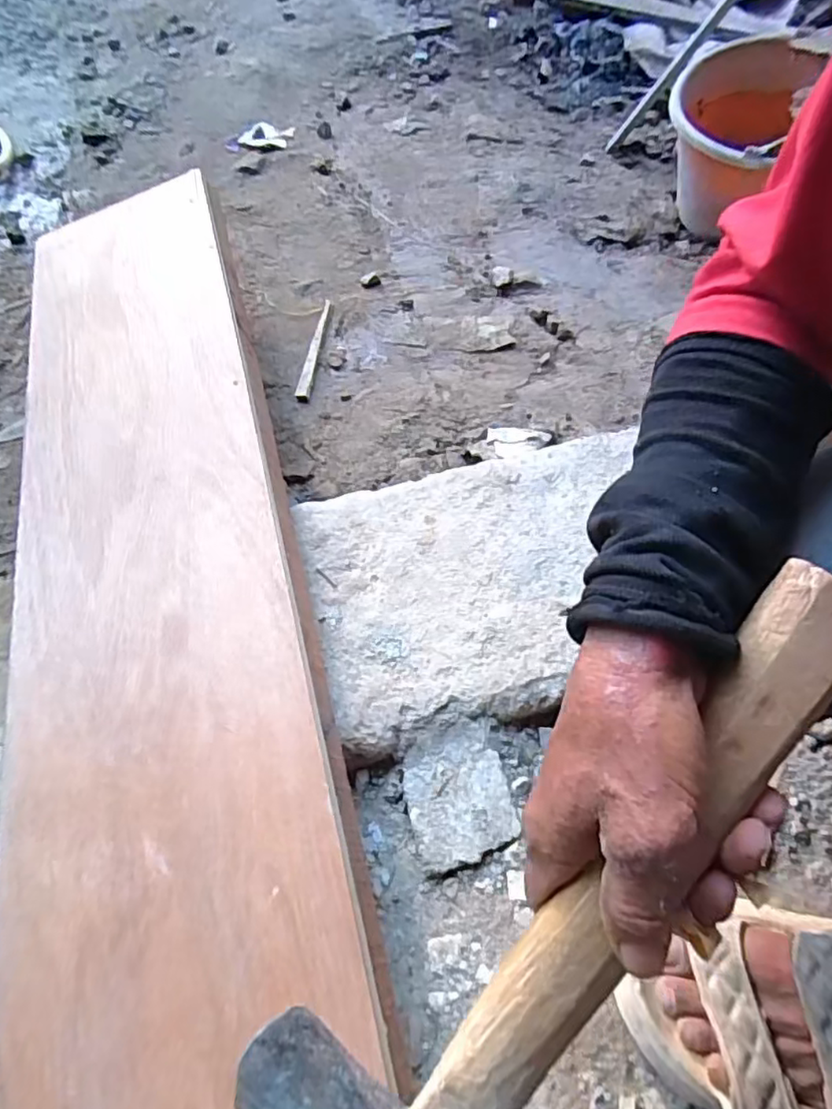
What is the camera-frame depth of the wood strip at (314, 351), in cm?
82.5
